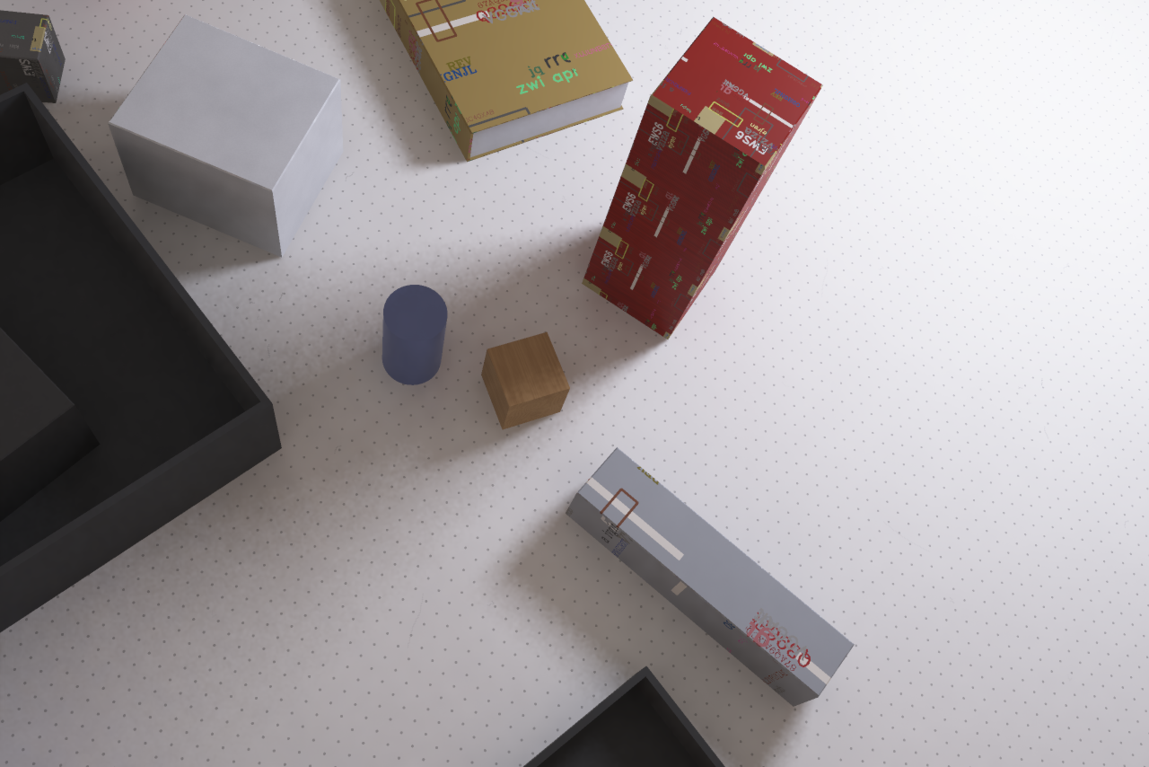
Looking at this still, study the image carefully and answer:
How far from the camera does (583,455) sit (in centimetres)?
73.5

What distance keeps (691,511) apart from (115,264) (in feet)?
1.316

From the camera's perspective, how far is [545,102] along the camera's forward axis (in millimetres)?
796

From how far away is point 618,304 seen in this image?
77.7 centimetres

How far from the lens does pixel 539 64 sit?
80.8 centimetres

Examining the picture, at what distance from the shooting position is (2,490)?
2.067ft

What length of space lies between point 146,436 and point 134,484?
0.091 m

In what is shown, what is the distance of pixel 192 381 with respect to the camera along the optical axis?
2.321ft

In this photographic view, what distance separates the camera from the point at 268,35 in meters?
0.821

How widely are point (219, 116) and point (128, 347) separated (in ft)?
0.508

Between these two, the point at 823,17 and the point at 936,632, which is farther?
the point at 823,17

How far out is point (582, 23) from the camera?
0.829 m

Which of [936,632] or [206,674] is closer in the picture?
[206,674]

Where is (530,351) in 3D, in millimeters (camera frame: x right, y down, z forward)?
(-27, -20, 712)

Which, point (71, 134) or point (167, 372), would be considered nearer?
point (167, 372)

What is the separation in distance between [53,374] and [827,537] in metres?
0.500

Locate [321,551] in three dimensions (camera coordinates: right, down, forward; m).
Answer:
(-0.153, 0.101, 0.683)
